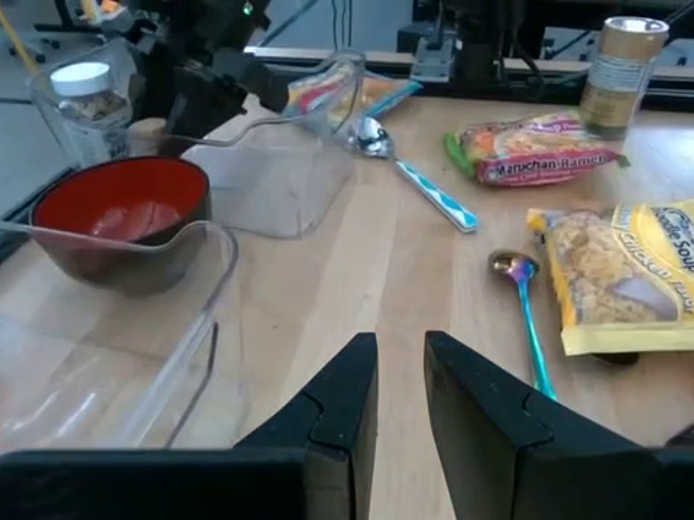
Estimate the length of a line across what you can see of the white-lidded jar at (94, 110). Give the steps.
Actual size ≈ 5.1 cm
Endpoints: (64, 120), (128, 101)
Apparent size = sqrt((128 - 64)^2 + (120 - 101)^2) = 67 px
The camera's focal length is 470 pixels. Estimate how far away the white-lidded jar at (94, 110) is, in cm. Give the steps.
Distance = focal length * actual size / apparent size = 470 * 5.1 / 67 = 35.8 cm
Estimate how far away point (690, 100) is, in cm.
55.4
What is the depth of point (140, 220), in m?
0.342
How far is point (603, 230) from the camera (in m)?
0.311
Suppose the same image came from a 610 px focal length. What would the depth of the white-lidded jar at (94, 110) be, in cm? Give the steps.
Distance = focal length * actual size / apparent size = 610 * 5.1 / 67 = 46.4 cm
